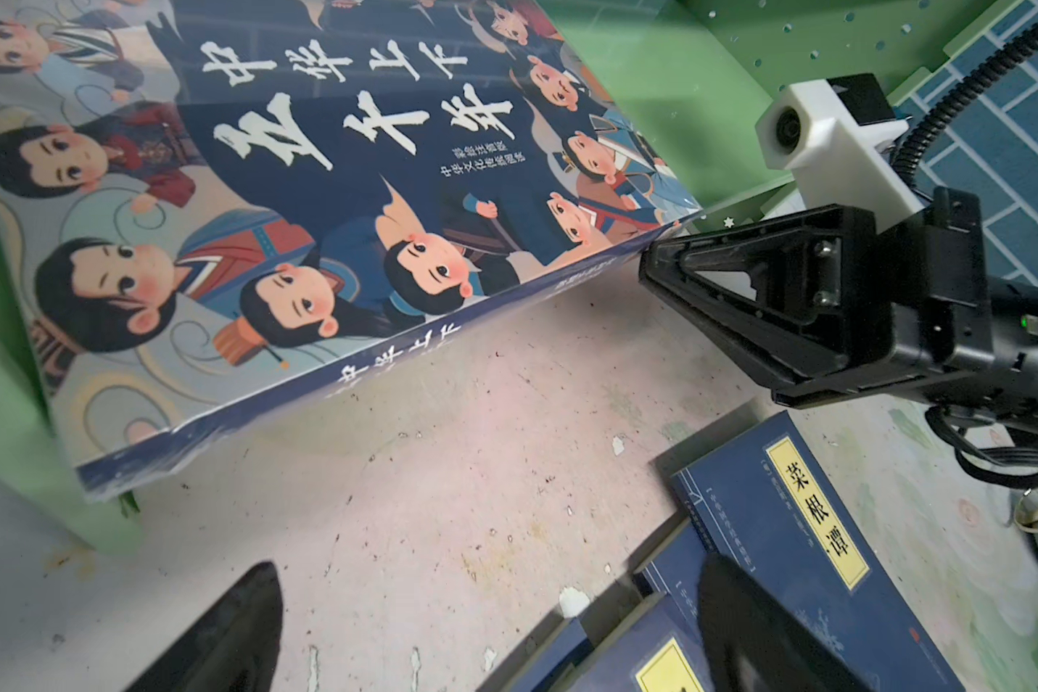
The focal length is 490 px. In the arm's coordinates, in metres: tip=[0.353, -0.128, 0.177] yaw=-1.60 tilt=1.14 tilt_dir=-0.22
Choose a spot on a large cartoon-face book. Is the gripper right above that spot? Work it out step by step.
Large cartoon-face book: pixel (306, 149)
Where the gripper would land: (339, 641)
Error right in the picture: about -0.054 m
Error up in the picture: about 0.110 m
Picture right, in the arm's axes = (cos(yaw), sin(yaw)) = (cos(-1.60), sin(-1.60)) = (-0.029, -1.000)
Picture up, in the arm's axes = (-sin(yaw), cos(yaw)) = (1.000, -0.029)
Move = error right * picture right + error up * picture up = -0.054 * (-0.029, -1.000) + 0.110 * (1.000, -0.029) = (0.112, 0.051) m
Target = tip + move = (0.353, -0.128) + (0.112, 0.051) = (0.465, -0.077) m
Length of the move = sqrt(0.112^2 + 0.051^2) = 0.123 m
Lined up (within 0.02 m)? 0.123 >= 0.02, so no
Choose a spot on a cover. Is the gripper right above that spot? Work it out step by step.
Cover: pixel (761, 500)
Where the gripper would land: (339, 641)
Error right in the picture: about 0.263 m
Error up in the picture: about 0.077 m
Picture right, in the arm's axes = (cos(yaw), sin(yaw)) = (cos(-1.60), sin(-1.60)) = (-0.029, -1.000)
Picture up, in the arm's axes = (-sin(yaw), cos(yaw)) = (1.000, -0.029)
Move = error right * picture right + error up * picture up = 0.263 * (-0.029, -1.000) + 0.077 * (1.000, -0.029) = (0.069, -0.265) m
Target = tip + move = (0.353, -0.128) + (0.069, -0.265) = (0.422, -0.393) m
Length of the move = sqrt(0.069^2 + (-0.265)^2) = 0.274 m
Lined up (within 0.02 m)? 0.274 >= 0.02, so no
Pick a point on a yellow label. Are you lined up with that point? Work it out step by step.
Yellow label: pixel (790, 466)
Where the gripper would land: (339, 641)
Error right in the picture: about 0.300 m
Error up in the picture: about 0.102 m
Picture right, in the arm's axes = (cos(yaw), sin(yaw)) = (cos(-1.60), sin(-1.60)) = (-0.029, -1.000)
Picture up, in the arm's axes = (-sin(yaw), cos(yaw)) = (1.000, -0.029)
Move = error right * picture right + error up * picture up = 0.300 * (-0.029, -1.000) + 0.102 * (1.000, -0.029) = (0.093, -0.303) m
Target = tip + move = (0.353, -0.128) + (0.093, -0.303) = (0.446, -0.431) m
Length of the move = sqrt(0.093^2 + (-0.303)^2) = 0.317 m
Lined up (within 0.02 m)? 0.317 >= 0.02, so no
